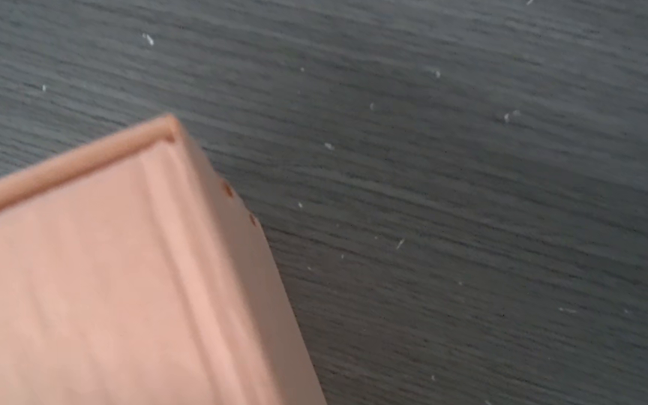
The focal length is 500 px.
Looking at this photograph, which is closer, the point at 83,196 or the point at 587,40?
the point at 83,196

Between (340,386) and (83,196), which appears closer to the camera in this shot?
(83,196)

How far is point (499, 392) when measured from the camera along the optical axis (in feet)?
0.498

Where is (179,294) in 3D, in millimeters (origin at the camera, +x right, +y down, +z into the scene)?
(-18, 11, 61)

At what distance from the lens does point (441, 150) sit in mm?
162

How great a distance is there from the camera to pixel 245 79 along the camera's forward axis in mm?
169

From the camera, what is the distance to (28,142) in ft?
0.569

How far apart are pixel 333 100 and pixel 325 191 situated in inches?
1.06

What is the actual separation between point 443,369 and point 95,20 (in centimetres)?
15.7

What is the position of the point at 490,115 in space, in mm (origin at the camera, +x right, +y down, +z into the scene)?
(49, -23, 162)

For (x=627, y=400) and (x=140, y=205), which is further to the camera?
(x=627, y=400)

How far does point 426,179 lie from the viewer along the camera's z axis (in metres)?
0.161

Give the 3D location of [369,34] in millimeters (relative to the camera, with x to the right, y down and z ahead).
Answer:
(13, -47, 167)

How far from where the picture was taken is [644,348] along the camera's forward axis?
0.150 metres

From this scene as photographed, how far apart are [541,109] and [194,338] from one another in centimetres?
13.5

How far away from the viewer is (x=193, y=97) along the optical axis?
0.170 metres

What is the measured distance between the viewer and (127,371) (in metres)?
0.058

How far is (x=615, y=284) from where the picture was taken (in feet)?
0.502

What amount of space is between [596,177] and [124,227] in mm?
142

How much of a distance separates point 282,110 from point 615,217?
10.5cm

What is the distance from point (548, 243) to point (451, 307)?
0.034 metres
